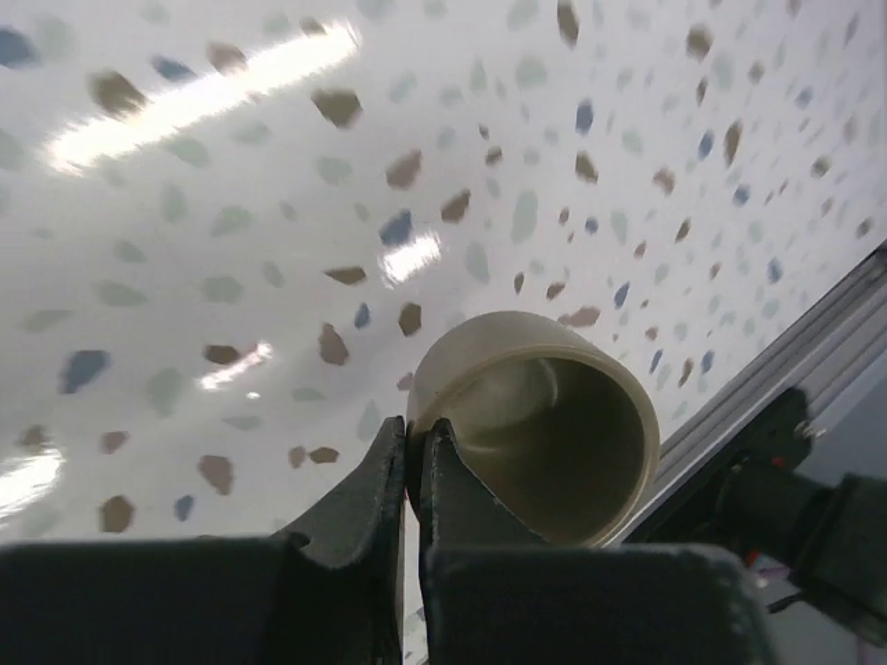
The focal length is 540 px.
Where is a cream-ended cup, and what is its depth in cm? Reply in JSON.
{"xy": [556, 426], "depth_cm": 17.8}
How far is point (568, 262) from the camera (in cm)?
29.8
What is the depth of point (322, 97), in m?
0.217
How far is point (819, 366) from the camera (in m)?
0.450
